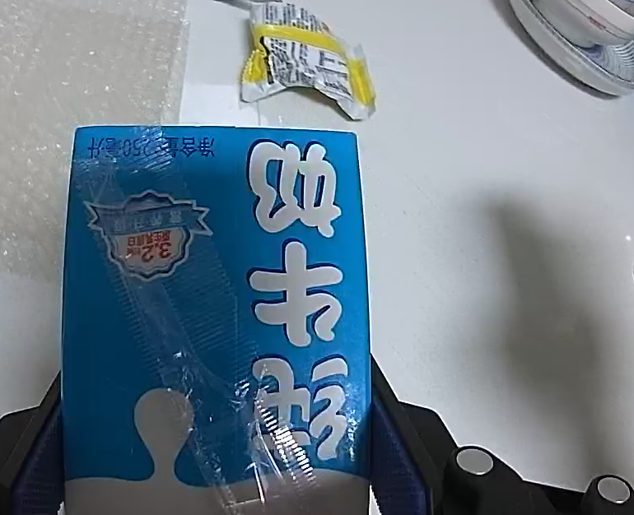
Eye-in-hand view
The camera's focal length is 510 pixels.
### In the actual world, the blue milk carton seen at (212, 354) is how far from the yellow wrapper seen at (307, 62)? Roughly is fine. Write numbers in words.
ten inches

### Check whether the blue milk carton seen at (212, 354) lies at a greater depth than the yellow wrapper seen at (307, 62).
no

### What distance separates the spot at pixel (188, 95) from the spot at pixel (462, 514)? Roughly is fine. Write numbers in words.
twelve inches

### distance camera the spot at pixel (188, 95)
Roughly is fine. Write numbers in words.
twelve inches

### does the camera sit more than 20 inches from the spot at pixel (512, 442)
no

